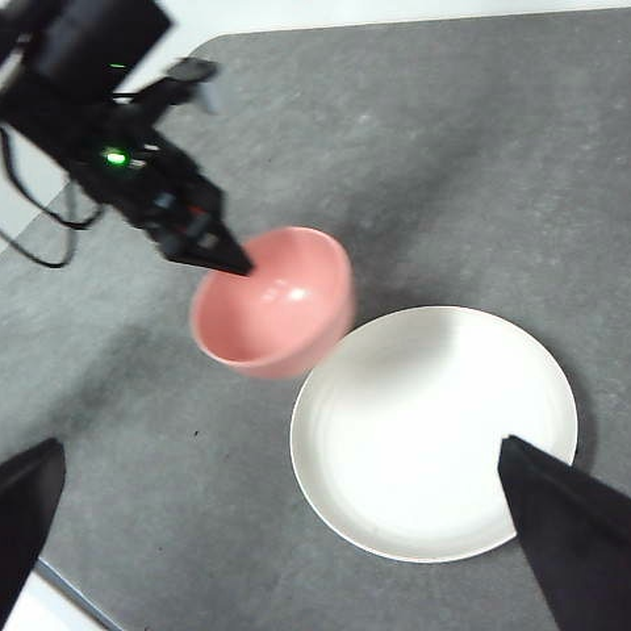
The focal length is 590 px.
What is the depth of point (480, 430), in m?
0.428
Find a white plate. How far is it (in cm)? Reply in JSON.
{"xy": [435, 435], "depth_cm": 43.7}
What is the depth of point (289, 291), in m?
0.496
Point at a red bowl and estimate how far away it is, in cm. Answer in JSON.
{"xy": [274, 320], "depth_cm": 49.7}
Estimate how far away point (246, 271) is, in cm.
47.9
